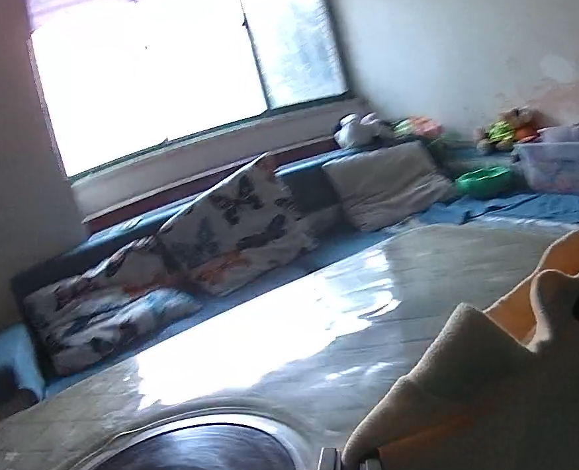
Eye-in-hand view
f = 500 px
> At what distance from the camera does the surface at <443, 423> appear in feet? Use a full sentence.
Along the camera's viewing axis, the surface at <443, 423> is 0.5 feet out.
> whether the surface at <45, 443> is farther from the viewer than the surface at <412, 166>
no
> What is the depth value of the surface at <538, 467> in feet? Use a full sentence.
The distance from the camera to the surface at <538, 467> is 0.5 feet.
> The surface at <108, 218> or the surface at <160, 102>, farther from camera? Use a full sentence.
Of the surface at <108, 218> and the surface at <160, 102>, the one farther from the camera is the surface at <160, 102>.
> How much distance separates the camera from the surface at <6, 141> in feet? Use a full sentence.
Relative to the camera, the surface at <6, 141> sits at a depth of 6.1 feet.
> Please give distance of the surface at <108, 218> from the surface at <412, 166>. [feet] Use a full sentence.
Between the surface at <108, 218> and the surface at <412, 166>, the distance is 5.0 feet.
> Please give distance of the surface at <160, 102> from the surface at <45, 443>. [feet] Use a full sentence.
The distance separating the surface at <160, 102> and the surface at <45, 443> is roughly 8.8 feet.
